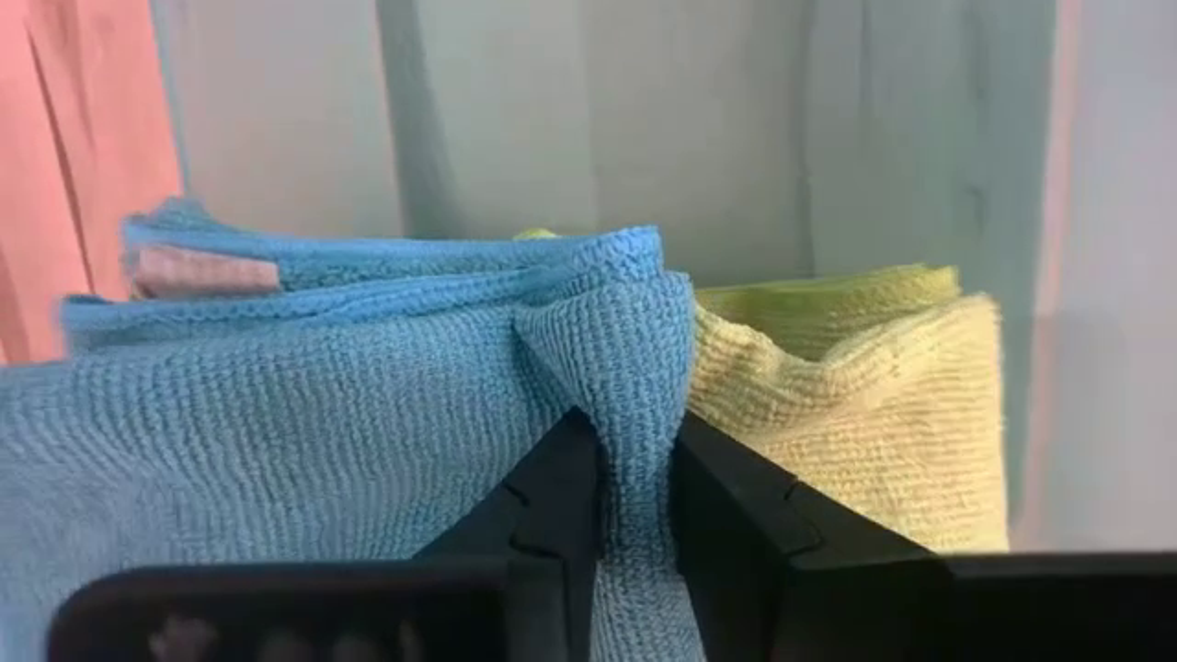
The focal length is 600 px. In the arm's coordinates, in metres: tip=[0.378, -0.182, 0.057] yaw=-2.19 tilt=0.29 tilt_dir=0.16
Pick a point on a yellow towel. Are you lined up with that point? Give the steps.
Yellow towel: pixel (848, 374)
Where the gripper would land: (643, 428)
Offset right in the image ≈ 0.036 m
Offset up in the image ≈ 0.011 m
Image right, in the arm's axes = (cos(yaw), sin(yaw)) = (cos(-2.19), sin(-2.19)) = (-0.580, -0.814)
Image up, in the arm's axes = (-sin(yaw), cos(yaw)) = (0.814, -0.580)
Move = offset right × image right + offset up × image up = 0.036 × (-0.580, -0.814) + 0.011 × (0.814, -0.580) = (-0.012, -0.036) m
Target = tip + move = (0.378, -0.182) + (-0.012, -0.036) = (0.366, -0.218) m
Length of the move = √((-0.012)² + (-0.036)²) = 0.038 m
Lined up (within 0.02 m)? 0.038 ≥ 0.02, so no
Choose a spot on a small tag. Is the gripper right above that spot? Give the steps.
Small tag: pixel (177, 273)
Where the gripper would land: (643, 428)
Offset right in the image ≈ -0.085 m
Offset up in the image ≈ 0.028 m
Image right, in the arm's axes = (cos(yaw), sin(yaw)) = (cos(-2.19), sin(-2.19)) = (-0.580, -0.814)
Image up, in the arm's axes = (-sin(yaw), cos(yaw)) = (0.814, -0.580)
Move = offset right × image right + offset up × image up = -0.085 × (-0.580, -0.814) + 0.028 × (0.814, -0.580) = (0.072, 0.053) m
Target = tip + move = (0.378, -0.182) + (0.072, 0.053) = (0.450, -0.129) m
Length of the move = √(0.072² + 0.053²) = 0.089 m
Lined up (within 0.02 m)? 0.089 ≥ 0.02, so no
